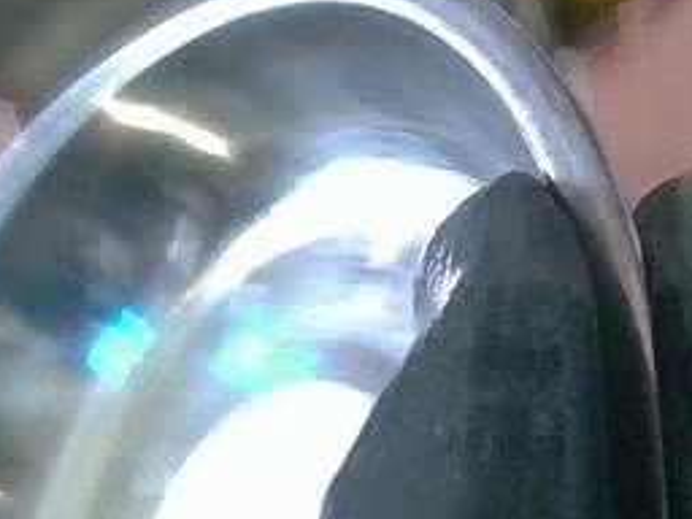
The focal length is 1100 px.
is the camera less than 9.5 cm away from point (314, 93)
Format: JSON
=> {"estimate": false}
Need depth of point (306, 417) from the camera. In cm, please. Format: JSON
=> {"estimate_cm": 16.6}
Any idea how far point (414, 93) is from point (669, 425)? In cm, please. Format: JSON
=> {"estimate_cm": 7.7}
